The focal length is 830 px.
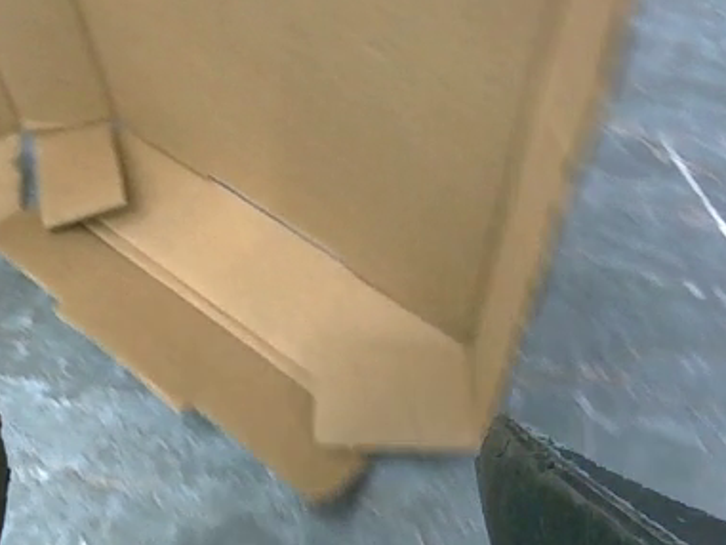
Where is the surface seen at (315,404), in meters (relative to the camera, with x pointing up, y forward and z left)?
(-0.033, 0.206, 0.012)

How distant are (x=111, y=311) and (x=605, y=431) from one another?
0.132 m

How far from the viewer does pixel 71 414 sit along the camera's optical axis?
20.7 cm

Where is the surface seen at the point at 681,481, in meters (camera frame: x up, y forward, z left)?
(-0.049, 0.201, -0.074)

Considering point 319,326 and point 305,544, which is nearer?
point 305,544

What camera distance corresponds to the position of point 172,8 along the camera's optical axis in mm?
191

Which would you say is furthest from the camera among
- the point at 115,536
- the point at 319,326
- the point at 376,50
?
the point at 319,326

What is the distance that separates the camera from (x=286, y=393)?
210 mm

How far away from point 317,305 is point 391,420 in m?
0.039

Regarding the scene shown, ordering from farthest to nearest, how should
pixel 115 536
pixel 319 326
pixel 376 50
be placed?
pixel 319 326
pixel 115 536
pixel 376 50

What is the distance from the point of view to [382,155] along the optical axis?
17.9 cm

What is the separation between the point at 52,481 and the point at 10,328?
1.90 inches

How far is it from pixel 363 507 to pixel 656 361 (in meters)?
0.083

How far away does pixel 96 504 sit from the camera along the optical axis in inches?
7.69

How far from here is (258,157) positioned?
0.215 metres

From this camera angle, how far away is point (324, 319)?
0.718 ft

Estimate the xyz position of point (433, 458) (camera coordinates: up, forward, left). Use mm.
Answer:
(-46, 203, -17)

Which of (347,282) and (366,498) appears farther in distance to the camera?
(347,282)

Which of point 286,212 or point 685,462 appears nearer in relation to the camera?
point 685,462

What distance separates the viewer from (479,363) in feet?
0.666

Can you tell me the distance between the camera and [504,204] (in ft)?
0.536

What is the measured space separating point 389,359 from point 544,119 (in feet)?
0.287

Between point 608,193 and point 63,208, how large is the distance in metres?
0.155
